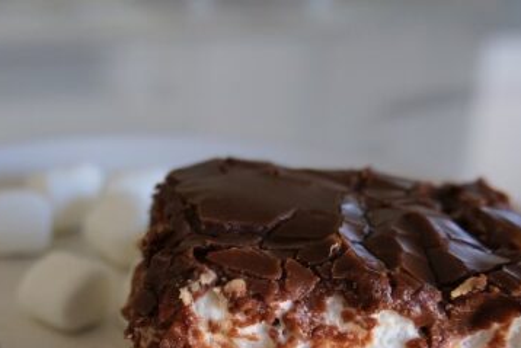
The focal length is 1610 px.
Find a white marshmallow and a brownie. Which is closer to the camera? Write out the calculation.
White marshmallow: at (66, 291), depth ≈ 24.5 cm
Brownie: at (351, 342), depth ≈ 20.3 cm
Comparison: 20.3 < 24.5
Closer: brownie
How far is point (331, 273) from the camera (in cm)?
20.3
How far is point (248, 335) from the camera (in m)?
0.20
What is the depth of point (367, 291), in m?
0.20
